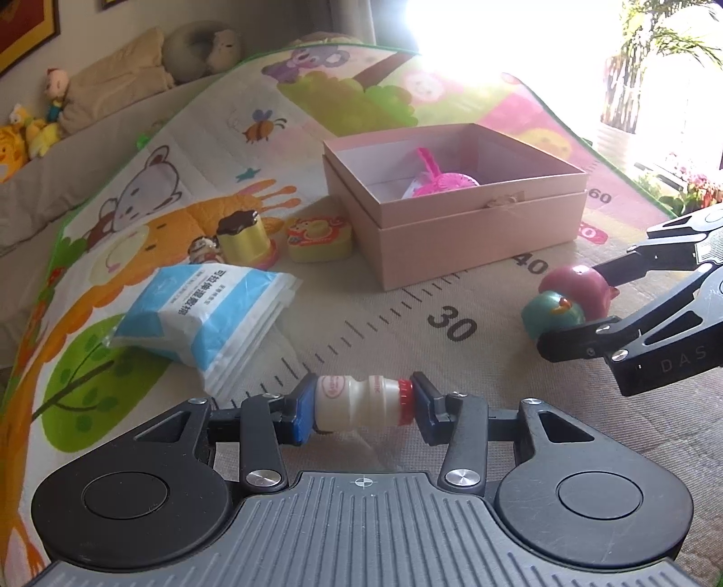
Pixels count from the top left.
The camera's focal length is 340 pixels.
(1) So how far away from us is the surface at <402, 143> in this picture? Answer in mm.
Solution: 368 mm
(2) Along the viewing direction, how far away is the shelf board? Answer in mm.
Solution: No shelf board in this image
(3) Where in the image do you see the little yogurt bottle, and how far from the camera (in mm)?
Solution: <359, 402>, 128 mm
